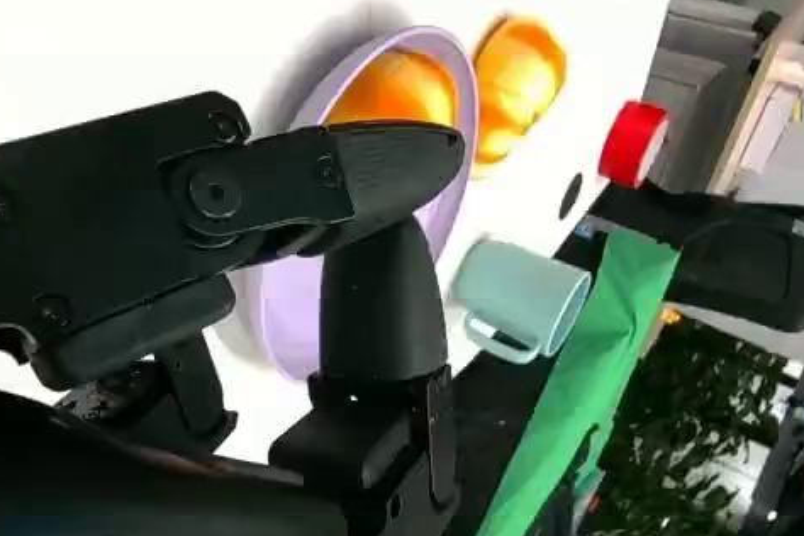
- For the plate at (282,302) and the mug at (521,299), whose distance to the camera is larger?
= mug
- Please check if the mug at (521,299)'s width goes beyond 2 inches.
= Yep.
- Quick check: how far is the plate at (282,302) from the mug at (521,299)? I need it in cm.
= 26.7
